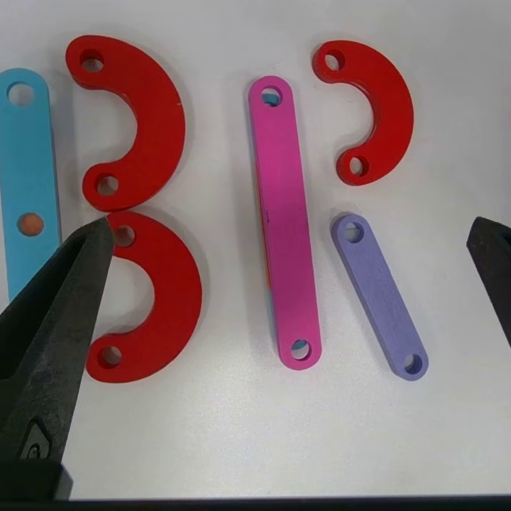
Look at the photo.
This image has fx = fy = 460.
- Suppose the robot spins its wrist half a turn around the camera's viewing axis. Would the pink strip at (280, 179) then appear left or right of the blue strip at (22, 121)?
= left
- To guard the pink strip at (280, 179) against a sideways collision with the blue strip at (22, 121), on which side of the pink strip at (280, 179) should a bumper go, right or left?
= left
